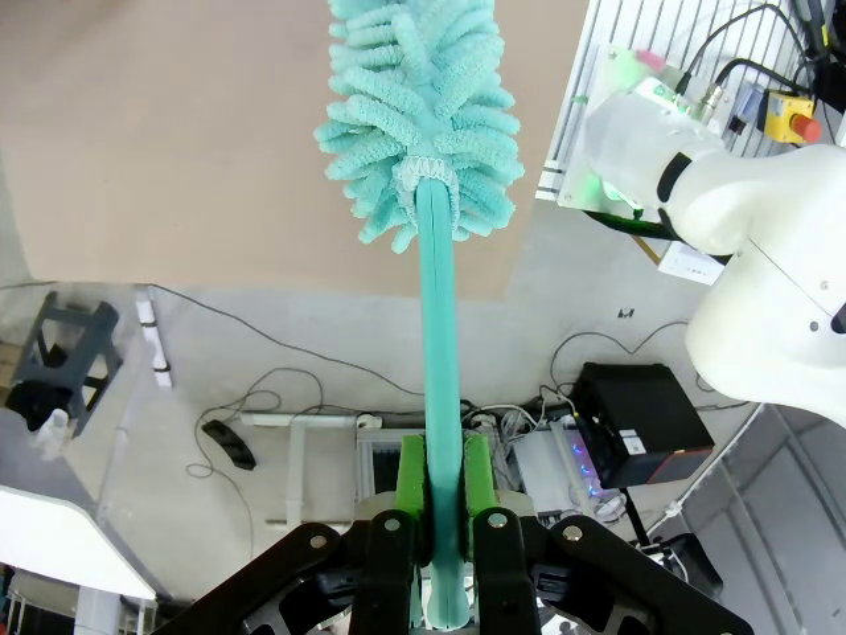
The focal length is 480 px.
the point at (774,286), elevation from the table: 22.8 cm
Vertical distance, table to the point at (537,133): 0.0 cm
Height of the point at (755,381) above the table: 25.6 cm
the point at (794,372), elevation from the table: 27.2 cm
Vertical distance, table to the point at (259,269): 0.0 cm
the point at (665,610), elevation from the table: 43.0 cm
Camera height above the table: 44.4 cm
